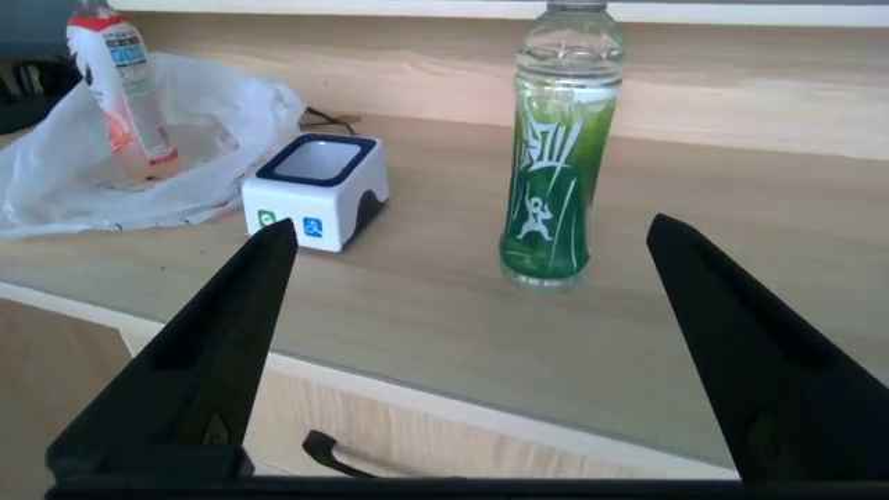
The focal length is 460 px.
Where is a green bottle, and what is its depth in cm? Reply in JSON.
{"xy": [557, 181], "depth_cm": 29.5}
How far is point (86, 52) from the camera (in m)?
0.45
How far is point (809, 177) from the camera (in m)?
0.49
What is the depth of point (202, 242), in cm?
41.1
